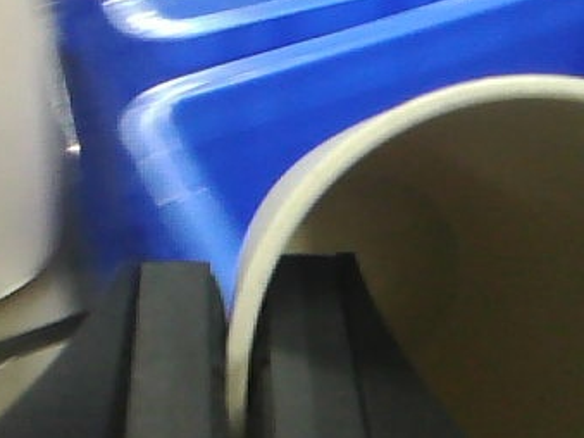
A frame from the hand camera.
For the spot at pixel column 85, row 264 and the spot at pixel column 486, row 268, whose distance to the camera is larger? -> The spot at pixel column 85, row 264.
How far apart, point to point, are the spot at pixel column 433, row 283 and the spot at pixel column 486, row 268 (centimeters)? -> 1.5 centimeters.
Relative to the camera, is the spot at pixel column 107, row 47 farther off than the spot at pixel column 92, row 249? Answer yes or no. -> No.
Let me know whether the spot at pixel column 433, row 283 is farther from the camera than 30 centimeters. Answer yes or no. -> No.
